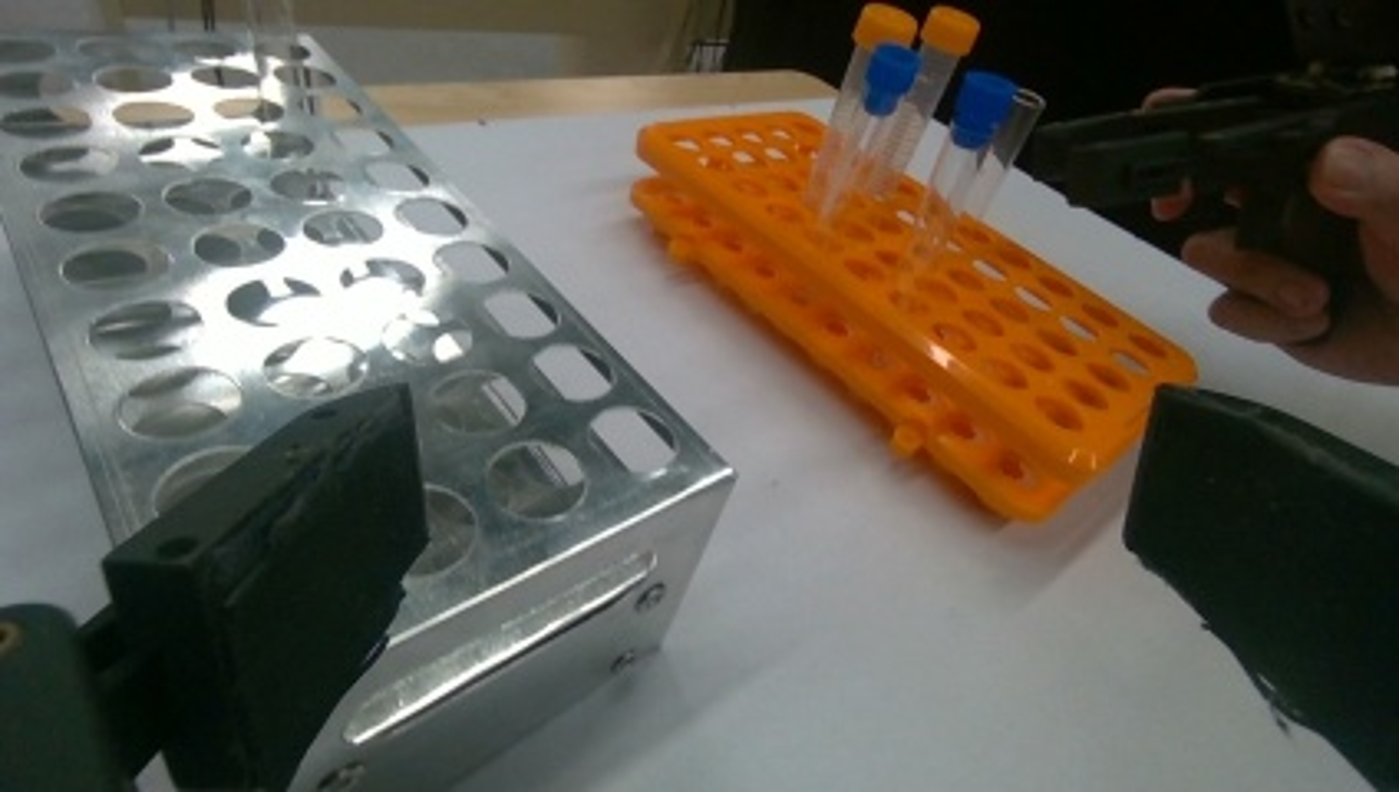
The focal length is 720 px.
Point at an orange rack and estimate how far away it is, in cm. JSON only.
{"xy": [1008, 371], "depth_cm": 25.9}
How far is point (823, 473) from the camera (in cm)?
26.6
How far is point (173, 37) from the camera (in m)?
0.235
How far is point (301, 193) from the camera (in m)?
0.188
